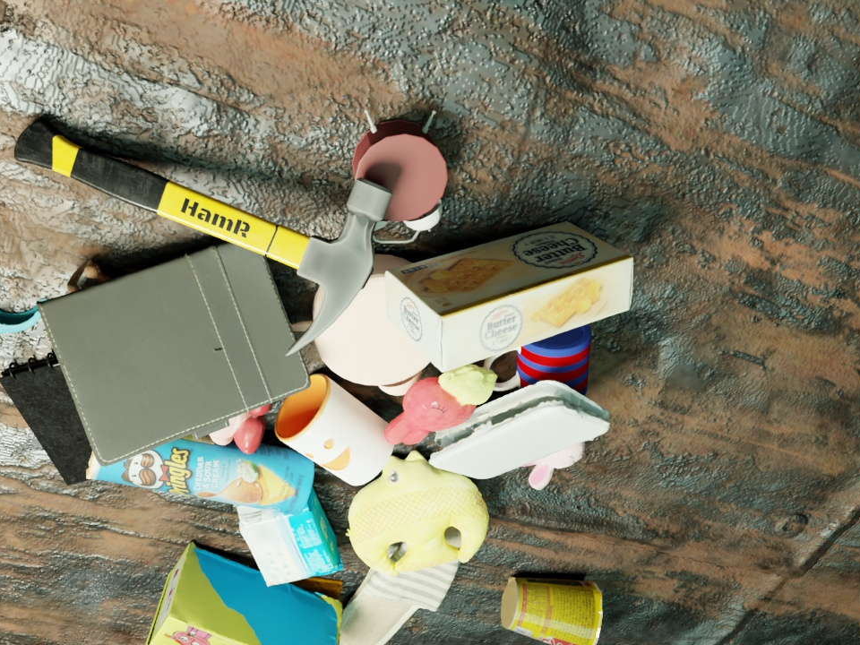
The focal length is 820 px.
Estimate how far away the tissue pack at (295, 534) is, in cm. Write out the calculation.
Opposite edges: (248, 547), (332, 529)
Physical size parallel to the image plane ≈ 10.3 cm
Size in pixels = √((332 - 248)² + (547 - 529)²) = 86 px
Distance = focal length · physical size / size in pixels = 820 · 10.3 / 86 = 98.2 cm
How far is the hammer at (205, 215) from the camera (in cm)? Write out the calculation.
Opposite edges: (15, 148), (384, 218)
Physical size parallel to the image plane ≈ 32.9 cm
Size in pixels = √((384 - 15)² + (218 - 148)²) = 376 px
Distance = focal length · physical size / size in pixels = 820 · 32.9 / 376 = 71.8 cm
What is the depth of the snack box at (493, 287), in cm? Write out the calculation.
Opposite edges: (396, 326), (632, 257)
Physical size parallel to the image plane ≈ 22.8 cm
Size in pixels = √((632 - 396)² + (326 - 257)²) = 246 px
Distance = focal length · physical size / size in pixels = 820 · 22.8 / 246 = 76.0 cm
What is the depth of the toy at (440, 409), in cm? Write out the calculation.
Opposite edges: (384, 429), (497, 377)
Physical size parallel to the image plane ≈ 12.9 cm
Size in pixels = √((497 - 384)² + (429 - 377)²) = 124 px
Distance = focal length · physical size / size in pixels = 820 · 12.9 / 124 = 85.3 cm
